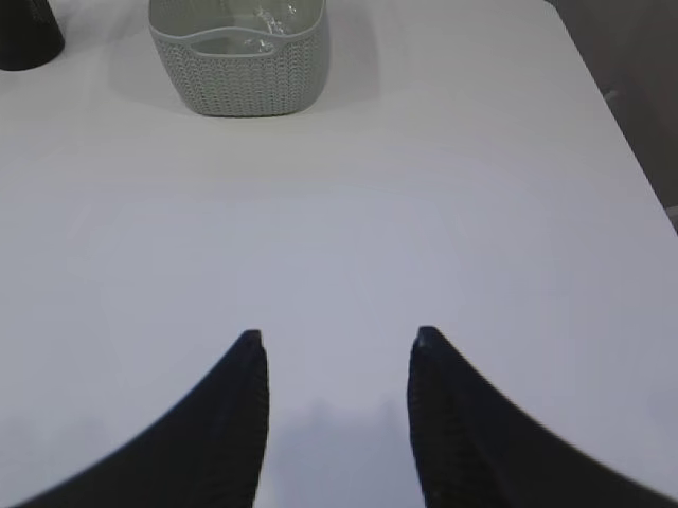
(1) So how far is the surface at (395, 427) from the basket at (238, 79)?
Solution: 12.2 inches
(2) Need to know if the surface at (532, 106) is further from the camera than the surface at (384, 478). (yes/no)
Solution: yes
(3) Is the separation between the basket at (238, 79) and the camera under 7 inches? (yes/no)
Solution: no
(4) Between the surface at (430, 373) and the surface at (395, 427), which is nearer the lens?
Solution: the surface at (430, 373)
(5) Please verify whether the lens is less than 20 inches from the surface at (591, 246). (yes/no)
Solution: yes
